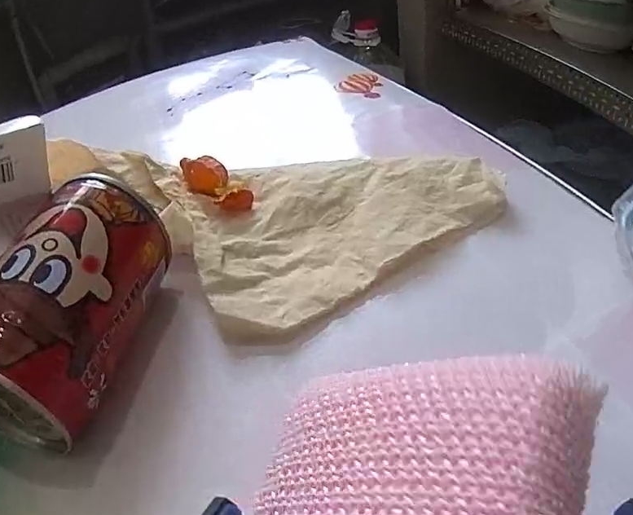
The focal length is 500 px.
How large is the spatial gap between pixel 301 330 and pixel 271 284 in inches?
1.08

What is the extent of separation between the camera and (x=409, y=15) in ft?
3.251

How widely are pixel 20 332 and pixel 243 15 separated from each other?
1.362 m

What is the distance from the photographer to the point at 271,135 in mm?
305

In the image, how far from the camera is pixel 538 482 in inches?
2.85

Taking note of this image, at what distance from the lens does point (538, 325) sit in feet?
0.535

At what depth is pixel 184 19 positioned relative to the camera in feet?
4.133

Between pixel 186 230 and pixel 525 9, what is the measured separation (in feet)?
2.893

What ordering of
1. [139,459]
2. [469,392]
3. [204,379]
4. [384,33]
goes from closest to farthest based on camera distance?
1. [469,392]
2. [139,459]
3. [204,379]
4. [384,33]

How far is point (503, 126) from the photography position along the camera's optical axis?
1.161 meters

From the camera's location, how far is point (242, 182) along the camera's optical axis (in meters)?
0.259

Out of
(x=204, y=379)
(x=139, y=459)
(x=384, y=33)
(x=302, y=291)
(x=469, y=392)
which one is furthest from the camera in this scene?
(x=384, y=33)

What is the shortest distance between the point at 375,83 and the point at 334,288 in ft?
0.702

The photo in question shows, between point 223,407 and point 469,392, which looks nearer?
point 469,392

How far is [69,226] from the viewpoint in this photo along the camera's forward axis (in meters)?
0.158

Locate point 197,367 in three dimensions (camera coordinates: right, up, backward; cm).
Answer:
(-4.4, -3.8, -17.6)

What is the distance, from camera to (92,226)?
16.2 cm

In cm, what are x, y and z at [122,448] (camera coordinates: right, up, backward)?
(-6.9, -6.1, -15.5)

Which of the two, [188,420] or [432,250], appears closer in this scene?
[188,420]

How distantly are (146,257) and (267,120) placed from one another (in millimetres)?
175

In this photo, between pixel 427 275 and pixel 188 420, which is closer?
pixel 188 420

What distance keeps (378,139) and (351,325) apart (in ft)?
0.459

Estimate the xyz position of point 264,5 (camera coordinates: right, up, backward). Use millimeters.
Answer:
(-176, 713, -1280)
